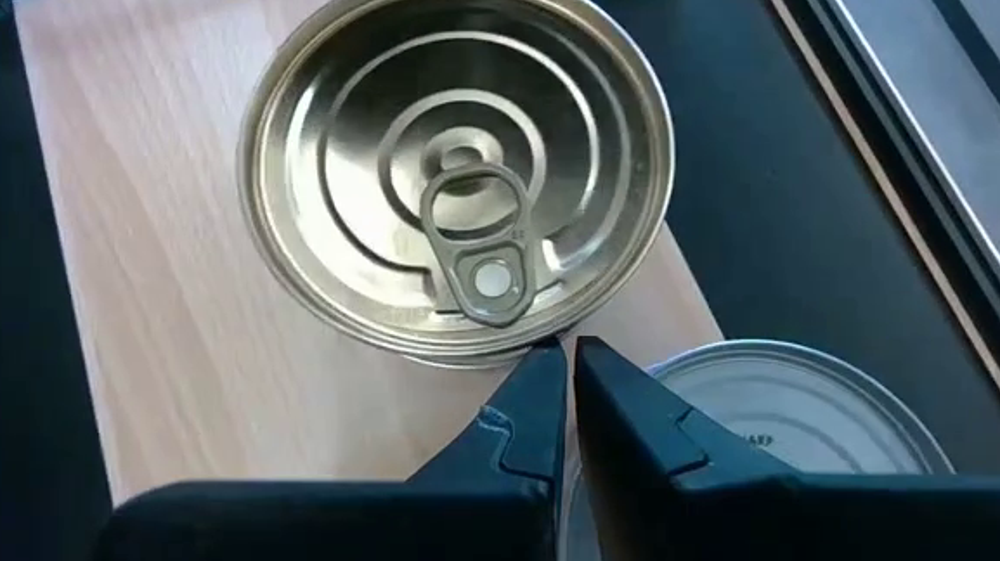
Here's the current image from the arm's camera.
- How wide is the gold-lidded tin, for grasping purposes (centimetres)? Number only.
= 8.9
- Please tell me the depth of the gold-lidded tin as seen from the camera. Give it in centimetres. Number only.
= 12.7
